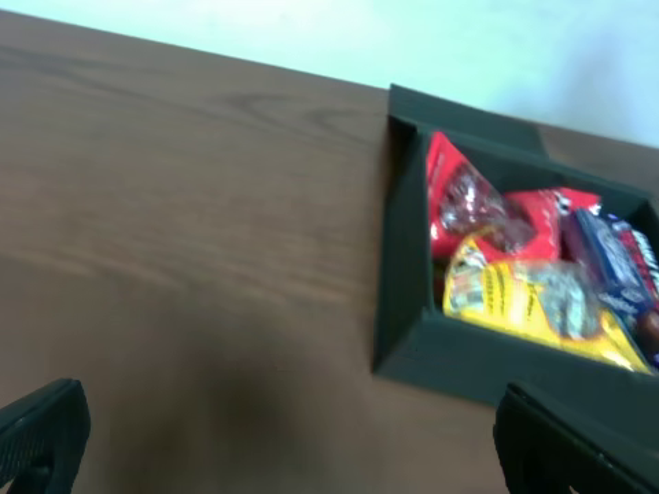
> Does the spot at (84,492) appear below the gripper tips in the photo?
Yes.
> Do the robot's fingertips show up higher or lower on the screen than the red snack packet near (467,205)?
The robot's fingertips are lower in the picture.
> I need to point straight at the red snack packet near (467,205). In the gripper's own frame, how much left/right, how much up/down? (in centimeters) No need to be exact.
You'd move 13 centimeters to the right and 4 centimeters down.
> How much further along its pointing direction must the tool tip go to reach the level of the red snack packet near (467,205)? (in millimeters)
Estimated 241 millimeters.
